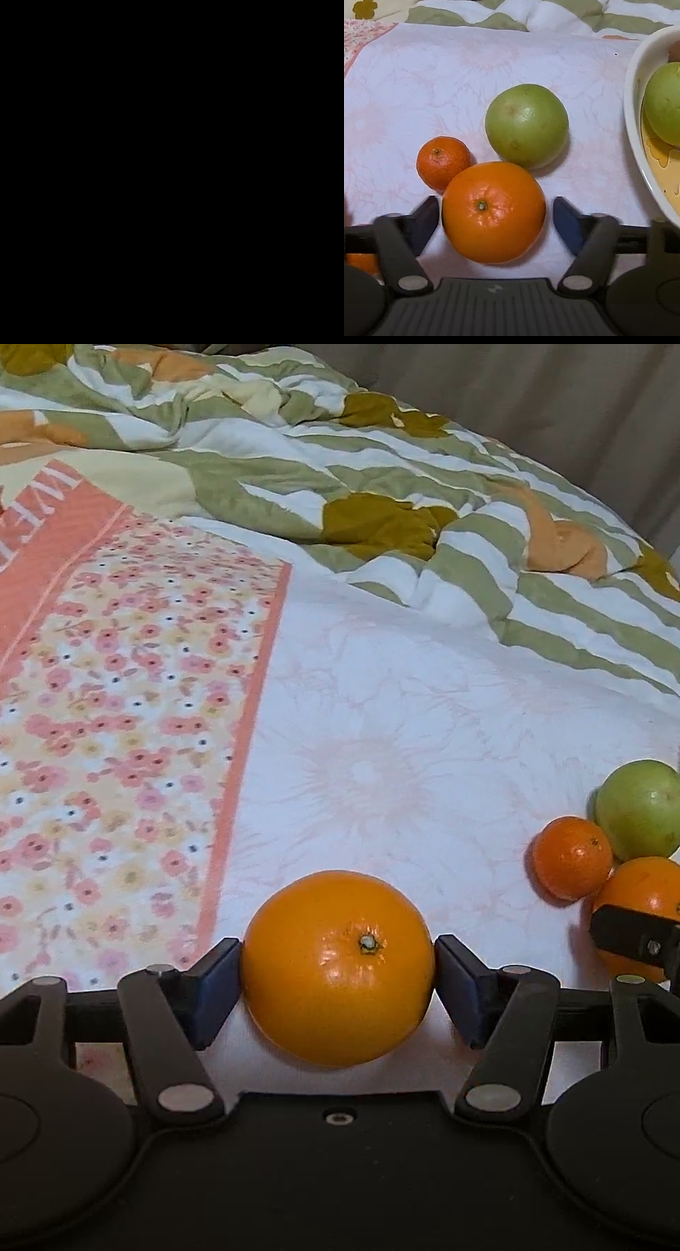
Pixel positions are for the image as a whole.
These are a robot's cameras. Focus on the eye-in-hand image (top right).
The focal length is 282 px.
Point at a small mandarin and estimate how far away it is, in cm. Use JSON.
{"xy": [443, 167], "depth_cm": 16.8}
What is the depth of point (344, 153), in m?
0.215
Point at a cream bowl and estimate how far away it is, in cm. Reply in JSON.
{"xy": [637, 130], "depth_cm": 15.3}
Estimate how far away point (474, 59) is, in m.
0.240
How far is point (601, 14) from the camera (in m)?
0.512
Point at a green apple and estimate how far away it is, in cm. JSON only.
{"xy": [527, 125], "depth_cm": 15.8}
